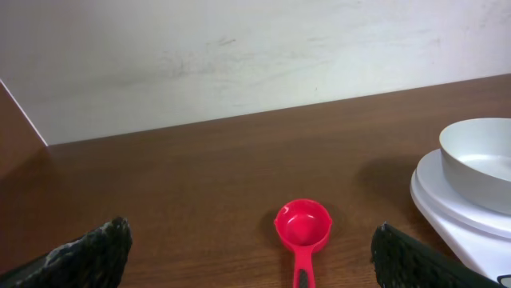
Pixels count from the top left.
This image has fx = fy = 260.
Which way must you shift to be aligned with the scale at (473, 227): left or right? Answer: Right.
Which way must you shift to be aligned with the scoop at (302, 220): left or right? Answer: Right.
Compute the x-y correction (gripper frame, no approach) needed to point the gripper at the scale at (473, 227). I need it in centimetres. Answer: Right 20.6 cm; down 10.5 cm.
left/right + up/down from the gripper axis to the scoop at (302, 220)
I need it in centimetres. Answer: Right 5.5 cm; down 14.2 cm.
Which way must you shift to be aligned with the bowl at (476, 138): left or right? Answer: Right.
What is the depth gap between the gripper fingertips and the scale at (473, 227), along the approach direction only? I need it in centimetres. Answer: 11.3 cm.
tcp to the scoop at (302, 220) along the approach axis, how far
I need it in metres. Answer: 0.164 m.
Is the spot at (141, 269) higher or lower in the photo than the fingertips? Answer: Lower.
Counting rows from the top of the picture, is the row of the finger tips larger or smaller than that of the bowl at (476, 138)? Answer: Larger.
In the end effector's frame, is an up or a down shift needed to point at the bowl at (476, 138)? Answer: Down.
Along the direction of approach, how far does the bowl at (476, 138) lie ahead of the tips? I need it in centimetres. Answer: 20.1 cm.
